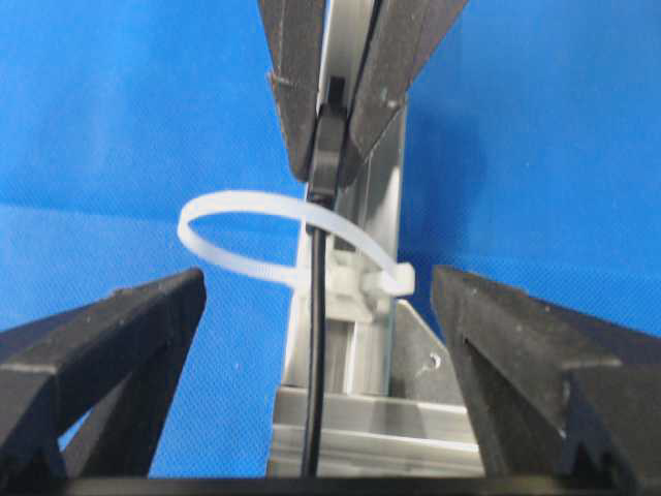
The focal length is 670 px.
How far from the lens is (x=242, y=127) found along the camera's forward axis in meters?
0.248

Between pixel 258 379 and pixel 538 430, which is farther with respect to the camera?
pixel 258 379

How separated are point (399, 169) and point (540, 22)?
0.112 m

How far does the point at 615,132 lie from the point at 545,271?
0.217ft

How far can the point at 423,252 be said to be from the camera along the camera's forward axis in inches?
9.12

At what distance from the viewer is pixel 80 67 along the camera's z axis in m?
0.256

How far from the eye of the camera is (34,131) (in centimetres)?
24.4

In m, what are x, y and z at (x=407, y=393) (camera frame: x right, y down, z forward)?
(0.023, 0.038, 0.187)

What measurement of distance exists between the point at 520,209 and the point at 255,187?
95mm

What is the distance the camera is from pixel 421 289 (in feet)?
0.741

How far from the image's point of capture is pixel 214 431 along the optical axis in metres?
0.206

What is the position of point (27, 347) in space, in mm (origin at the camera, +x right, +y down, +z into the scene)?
(-41, 12, 91)

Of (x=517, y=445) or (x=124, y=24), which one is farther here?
(x=124, y=24)

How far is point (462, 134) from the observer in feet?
0.823

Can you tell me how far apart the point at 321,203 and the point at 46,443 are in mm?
102

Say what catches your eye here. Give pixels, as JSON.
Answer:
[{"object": "thin black wire", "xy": [317, 352]}]

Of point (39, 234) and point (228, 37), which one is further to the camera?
point (228, 37)

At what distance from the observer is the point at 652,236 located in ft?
0.779
